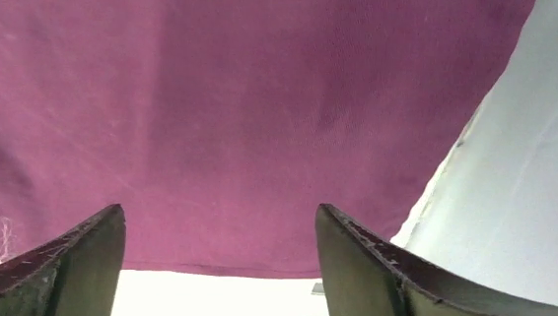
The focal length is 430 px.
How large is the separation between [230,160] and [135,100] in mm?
45

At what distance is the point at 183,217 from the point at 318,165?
6.4cm

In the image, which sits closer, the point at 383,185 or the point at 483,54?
the point at 483,54

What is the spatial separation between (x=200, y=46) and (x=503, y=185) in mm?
147

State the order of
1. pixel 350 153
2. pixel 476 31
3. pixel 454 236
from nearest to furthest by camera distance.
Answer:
pixel 476 31, pixel 350 153, pixel 454 236

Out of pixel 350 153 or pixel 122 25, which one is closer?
pixel 122 25

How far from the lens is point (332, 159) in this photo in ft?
0.594

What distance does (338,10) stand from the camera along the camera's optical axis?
0.148 m

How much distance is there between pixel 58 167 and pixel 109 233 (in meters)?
0.061

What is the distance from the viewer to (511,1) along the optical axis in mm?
154

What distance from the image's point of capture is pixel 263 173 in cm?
18.0

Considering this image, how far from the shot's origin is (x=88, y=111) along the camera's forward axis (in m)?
0.155

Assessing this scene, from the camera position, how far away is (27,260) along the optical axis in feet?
0.290

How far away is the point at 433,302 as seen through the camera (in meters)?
0.074

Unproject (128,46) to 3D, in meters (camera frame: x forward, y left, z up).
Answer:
(0.143, 0.053, 0.039)

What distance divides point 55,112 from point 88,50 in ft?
0.097

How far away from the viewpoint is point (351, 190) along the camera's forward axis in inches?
7.53

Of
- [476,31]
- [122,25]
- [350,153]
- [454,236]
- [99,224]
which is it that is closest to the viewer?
[99,224]

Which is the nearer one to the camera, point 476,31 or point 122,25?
point 122,25

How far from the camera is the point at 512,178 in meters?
0.198

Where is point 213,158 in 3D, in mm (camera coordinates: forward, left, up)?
(173, 27, 0)

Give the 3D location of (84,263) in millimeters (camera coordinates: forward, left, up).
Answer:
(102, 49, -27)

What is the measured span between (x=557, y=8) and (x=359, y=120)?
0.083m
